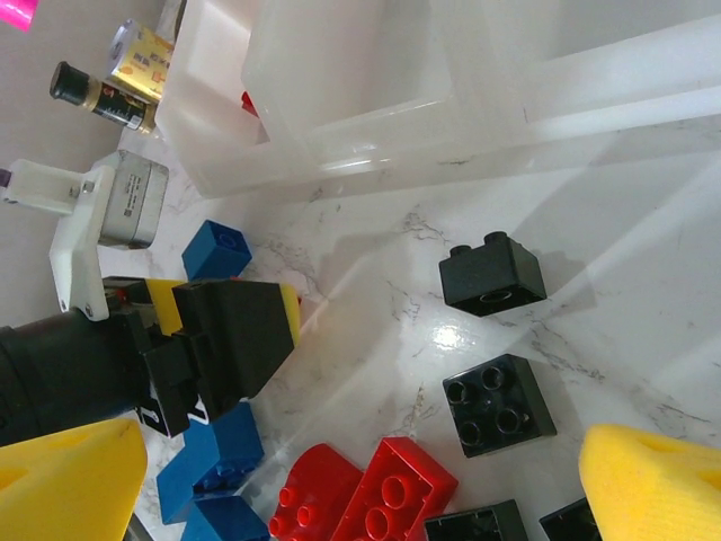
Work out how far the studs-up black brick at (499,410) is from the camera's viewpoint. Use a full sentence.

From the lens, the studs-up black brick at (499,410) is about 6.3 inches away.

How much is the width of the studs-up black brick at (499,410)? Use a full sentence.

A grasp on the studs-up black brick at (499,410) requires a jaw opening of about 1.4 inches.

